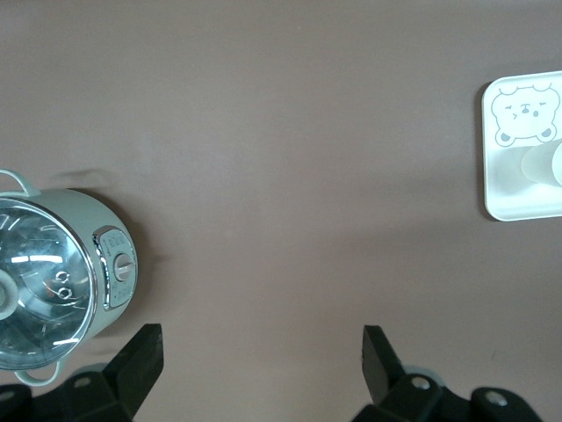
the surface at (388, 245) minus the surface at (133, 392) depth (centimetres) = 43.9
the surface at (403, 312) distance from lens (centimetres) = 57.4
the surface at (452, 171)–the surface at (133, 392) distance (centimetres) = 54.9
the surface at (355, 310) observed depth (centimetres) = 57.8
the surface at (452, 171) observed depth (centimetres) = 54.4
depth at the surface at (531, 163) (centimetres) = 50.5
